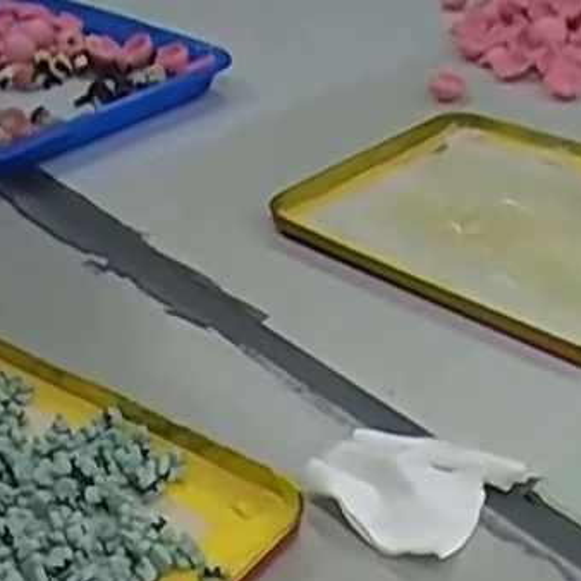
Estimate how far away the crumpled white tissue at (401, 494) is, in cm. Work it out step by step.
Edge pixels: (308, 460), (510, 489)
Physical size ≈ 8.8 cm
Size in pixels = √((510 − 308)² + (489 − 460)²) = 204 px
Focal length ≈ 1060 px
Depth = focal length × physical size ÷ size in pixels = 1060 × 8.8 ÷ 204 = 45.7 cm
